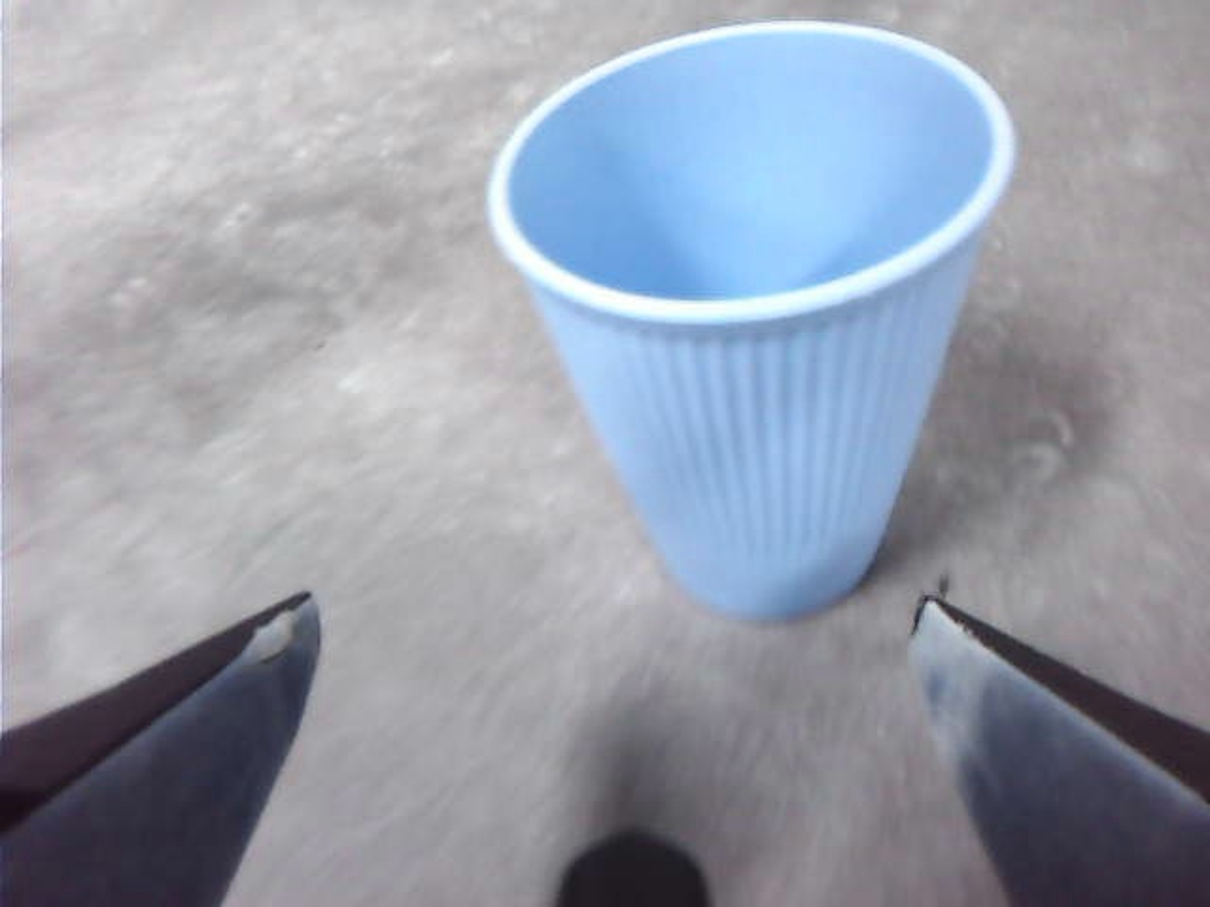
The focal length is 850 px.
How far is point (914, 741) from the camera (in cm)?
17.8
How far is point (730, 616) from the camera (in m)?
0.203
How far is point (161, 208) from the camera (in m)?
0.381
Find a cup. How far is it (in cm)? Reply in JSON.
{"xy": [742, 216], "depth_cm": 18.3}
